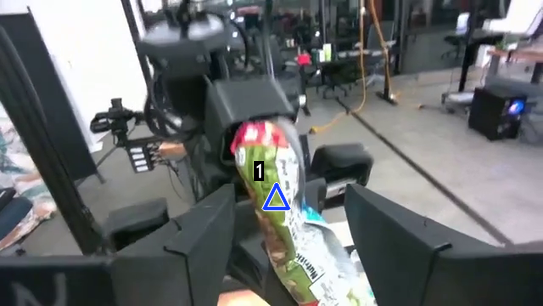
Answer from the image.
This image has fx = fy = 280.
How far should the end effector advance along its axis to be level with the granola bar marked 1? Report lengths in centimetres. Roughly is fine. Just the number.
1
